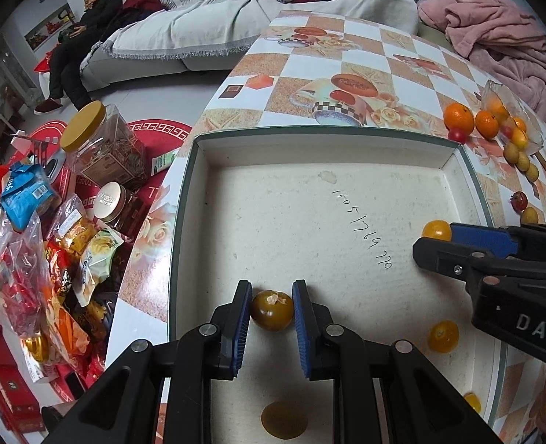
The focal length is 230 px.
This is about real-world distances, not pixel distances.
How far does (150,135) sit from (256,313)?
0.52m

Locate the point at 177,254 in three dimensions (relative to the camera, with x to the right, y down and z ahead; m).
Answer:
(-0.050, 0.017, 0.110)

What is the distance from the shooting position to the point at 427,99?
197 mm

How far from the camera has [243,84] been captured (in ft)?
0.69

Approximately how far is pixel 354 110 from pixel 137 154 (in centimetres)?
40.4

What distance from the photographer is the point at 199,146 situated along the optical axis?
14.3cm

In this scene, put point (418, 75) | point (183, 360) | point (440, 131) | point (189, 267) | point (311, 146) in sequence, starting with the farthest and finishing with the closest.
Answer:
point (418, 75), point (440, 131), point (311, 146), point (189, 267), point (183, 360)

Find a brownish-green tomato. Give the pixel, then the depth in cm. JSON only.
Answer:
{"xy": [272, 310], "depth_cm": 10.6}

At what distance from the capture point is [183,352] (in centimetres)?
6.3

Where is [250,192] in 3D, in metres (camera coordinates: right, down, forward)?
(-0.016, -0.020, 0.155)

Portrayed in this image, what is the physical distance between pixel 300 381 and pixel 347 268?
0.07m

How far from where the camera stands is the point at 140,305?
5.24 inches

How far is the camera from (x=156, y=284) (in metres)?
0.14

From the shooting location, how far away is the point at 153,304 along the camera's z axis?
133 millimetres

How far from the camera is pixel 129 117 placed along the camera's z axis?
104.2 centimetres

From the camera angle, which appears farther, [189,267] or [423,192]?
[423,192]

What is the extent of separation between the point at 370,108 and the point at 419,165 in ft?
0.25
